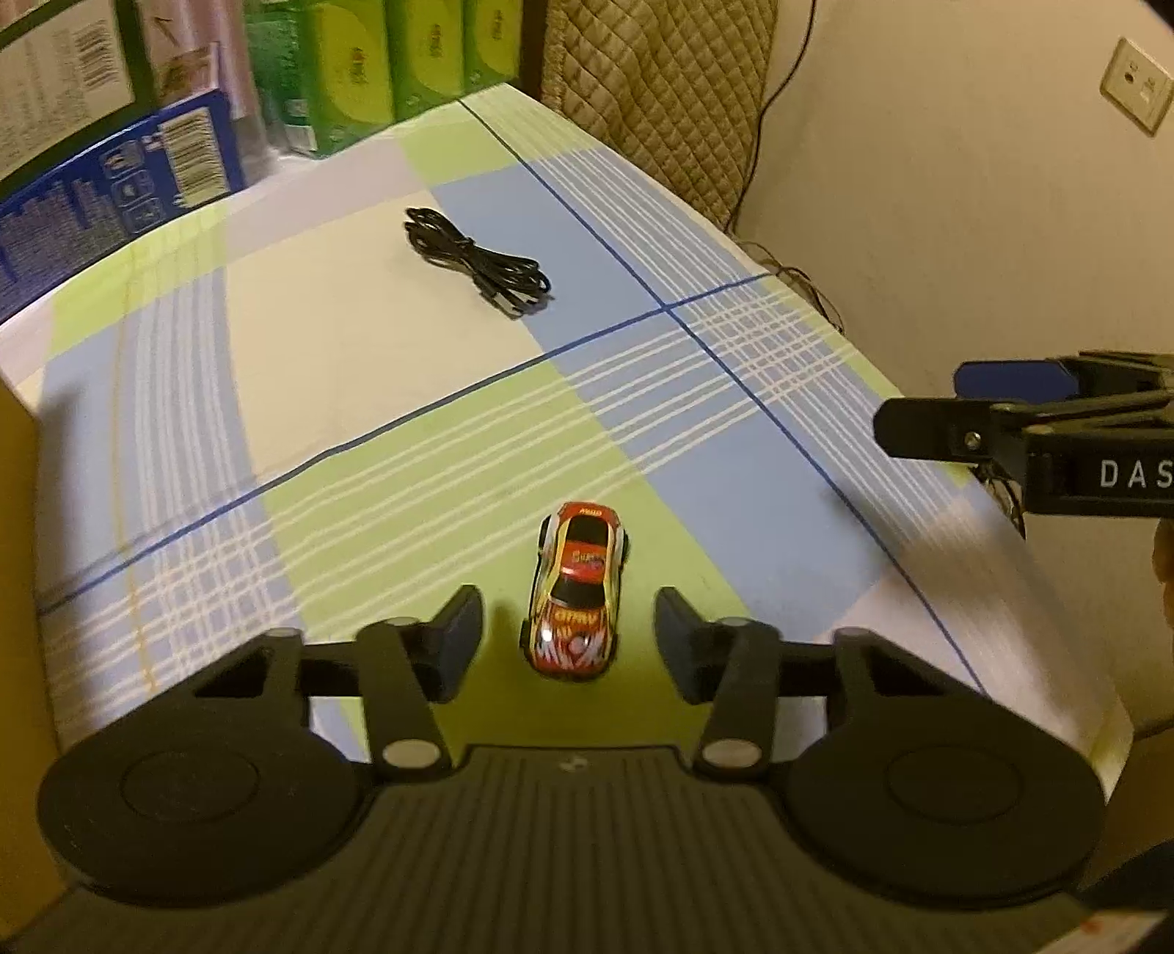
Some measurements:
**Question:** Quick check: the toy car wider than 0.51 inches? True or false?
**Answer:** true

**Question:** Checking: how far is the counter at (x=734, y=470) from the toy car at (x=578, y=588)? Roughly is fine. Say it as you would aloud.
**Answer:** four inches

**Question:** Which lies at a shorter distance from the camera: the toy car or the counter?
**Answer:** the toy car

